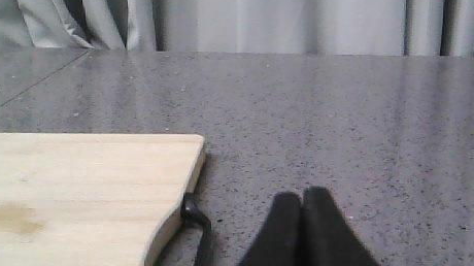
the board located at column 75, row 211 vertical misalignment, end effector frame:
9.3cm down
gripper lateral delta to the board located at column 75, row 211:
12.7cm to the left
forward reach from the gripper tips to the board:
14.6cm
